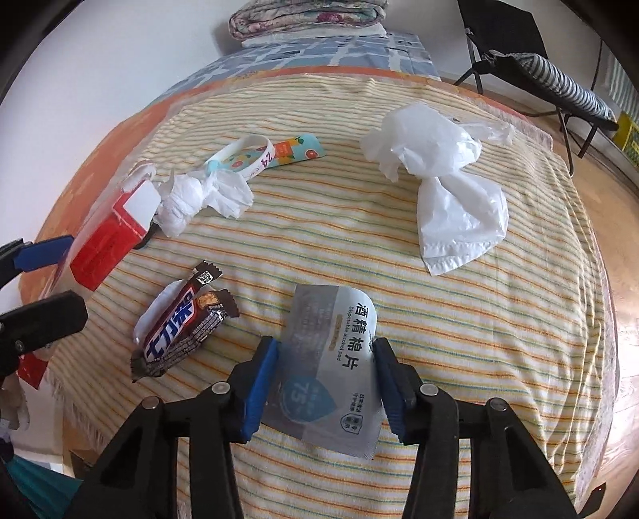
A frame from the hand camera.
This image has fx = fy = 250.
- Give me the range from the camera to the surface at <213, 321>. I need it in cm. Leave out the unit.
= 12.6
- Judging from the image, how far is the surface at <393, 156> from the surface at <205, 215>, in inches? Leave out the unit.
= 5.7
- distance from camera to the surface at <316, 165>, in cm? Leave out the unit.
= 18.3
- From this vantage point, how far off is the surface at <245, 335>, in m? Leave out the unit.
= 0.131
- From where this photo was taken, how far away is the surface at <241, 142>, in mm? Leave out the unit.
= 197
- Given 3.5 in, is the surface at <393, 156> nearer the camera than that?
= no
